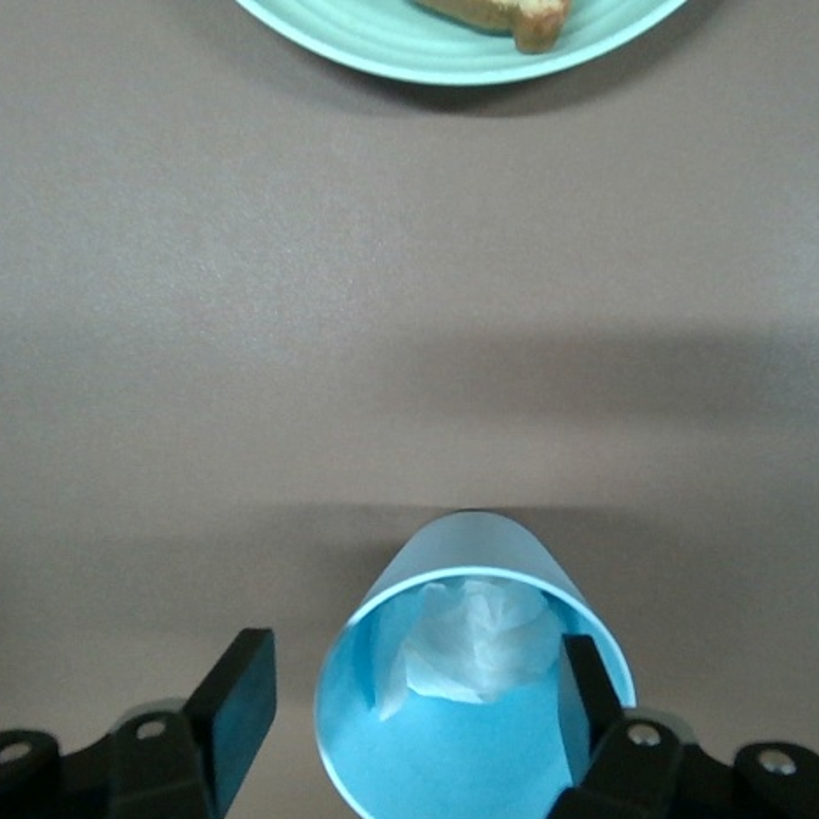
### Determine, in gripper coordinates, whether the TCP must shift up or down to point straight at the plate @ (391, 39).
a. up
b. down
a. up

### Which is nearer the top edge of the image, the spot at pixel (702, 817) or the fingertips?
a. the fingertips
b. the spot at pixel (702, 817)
a. the fingertips

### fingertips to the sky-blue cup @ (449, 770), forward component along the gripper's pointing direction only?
1.6cm

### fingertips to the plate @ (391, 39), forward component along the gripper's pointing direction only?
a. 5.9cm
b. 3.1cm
a. 5.9cm

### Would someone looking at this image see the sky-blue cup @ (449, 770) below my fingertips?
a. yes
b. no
a. yes

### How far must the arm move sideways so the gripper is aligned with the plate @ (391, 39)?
left 1.0cm

